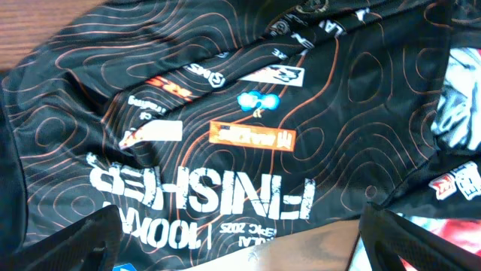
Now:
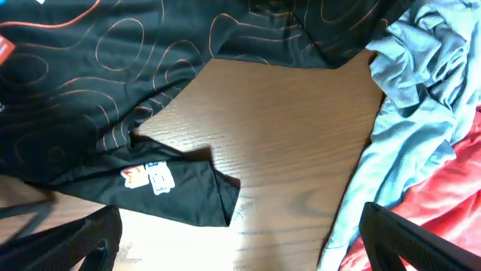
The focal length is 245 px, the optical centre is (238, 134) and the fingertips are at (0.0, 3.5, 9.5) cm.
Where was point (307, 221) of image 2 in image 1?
[320, 264]
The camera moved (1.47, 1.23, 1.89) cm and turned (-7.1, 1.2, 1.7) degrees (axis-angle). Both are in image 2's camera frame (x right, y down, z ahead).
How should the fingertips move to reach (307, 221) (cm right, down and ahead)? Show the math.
Same point in image 1: (320, 264)
Lens distortion: small
Corrected for the turn = (320, 264) rotated by (7.1, -1.2, -1.7) degrees = (313, 224)
Disparity in x = 313 − 307 = 6 px, too small to triangulate
Estimated depth ≈ 32.0 cm
Right of the camera = (x − centre x) × depth / focal length = (307 − 238) × 32.0 / 245 = 9.0 cm
Down from the camera = (y − centre y) × depth / focal length = (221 − 134) × 32.0 / 245 = 11.4 cm
Offset = (right, down, depth) − fingertips = (9.0, 11.4, 32.0) − (0.0, 3.5, 9.5) = (9.0, 7.9, 22.5) cm
Is that point where the fingertips would close? no
